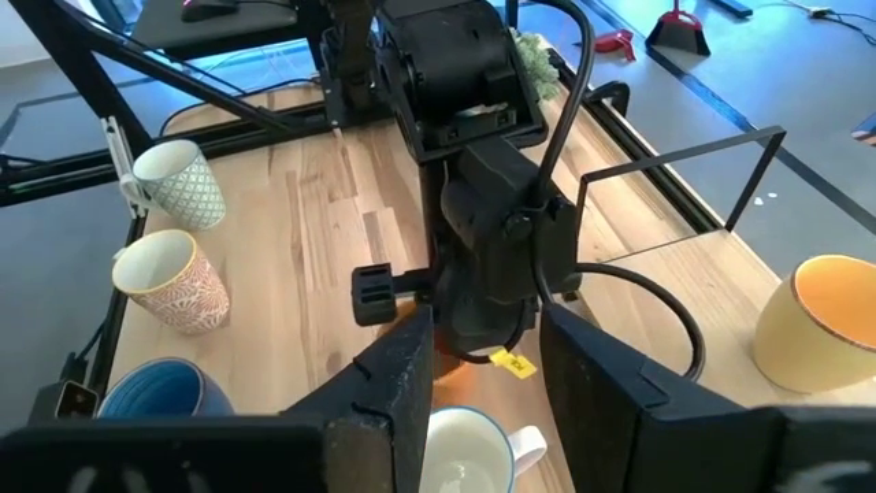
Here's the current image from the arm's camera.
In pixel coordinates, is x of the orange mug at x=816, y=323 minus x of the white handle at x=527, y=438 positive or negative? positive
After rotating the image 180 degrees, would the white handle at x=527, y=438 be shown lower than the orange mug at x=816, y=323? no
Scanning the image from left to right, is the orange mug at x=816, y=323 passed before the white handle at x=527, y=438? no
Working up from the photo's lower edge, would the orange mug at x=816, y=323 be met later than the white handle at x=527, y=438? yes
